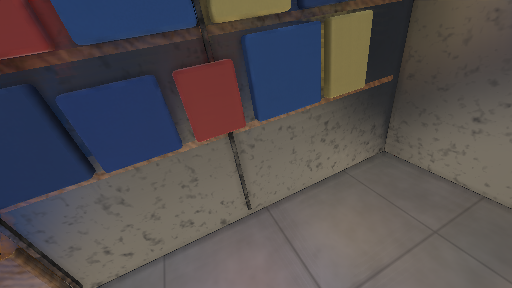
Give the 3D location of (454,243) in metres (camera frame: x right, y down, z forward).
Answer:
(0.858, 0.430, 0.836)

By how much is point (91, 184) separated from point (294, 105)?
88.4 centimetres

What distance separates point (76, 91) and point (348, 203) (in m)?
1.288

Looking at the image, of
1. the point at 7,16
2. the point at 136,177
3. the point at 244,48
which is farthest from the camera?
the point at 136,177

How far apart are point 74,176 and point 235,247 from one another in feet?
2.417

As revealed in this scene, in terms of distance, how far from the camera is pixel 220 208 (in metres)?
1.037

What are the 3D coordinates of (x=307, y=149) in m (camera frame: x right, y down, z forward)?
(0.299, 0.032, 1.122)

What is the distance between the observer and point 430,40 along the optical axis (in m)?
0.987

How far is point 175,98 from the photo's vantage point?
2.391 ft

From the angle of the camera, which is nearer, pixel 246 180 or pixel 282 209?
pixel 246 180

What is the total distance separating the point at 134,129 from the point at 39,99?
0.815 feet

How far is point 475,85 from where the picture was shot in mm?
894

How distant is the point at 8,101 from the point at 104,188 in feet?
1.248

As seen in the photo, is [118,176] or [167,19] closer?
[167,19]

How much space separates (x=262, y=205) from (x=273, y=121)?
1.727 ft

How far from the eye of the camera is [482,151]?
3.113 feet

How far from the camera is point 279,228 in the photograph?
3.399ft

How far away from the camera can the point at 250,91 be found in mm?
832

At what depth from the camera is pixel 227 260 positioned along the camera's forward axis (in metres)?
0.934

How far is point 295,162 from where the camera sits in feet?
3.693

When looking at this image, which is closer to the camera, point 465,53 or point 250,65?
point 250,65

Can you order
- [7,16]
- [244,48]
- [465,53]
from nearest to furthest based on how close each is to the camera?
[7,16], [244,48], [465,53]

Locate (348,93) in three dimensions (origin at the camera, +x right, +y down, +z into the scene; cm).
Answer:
(51.4, -28.1, 107.4)
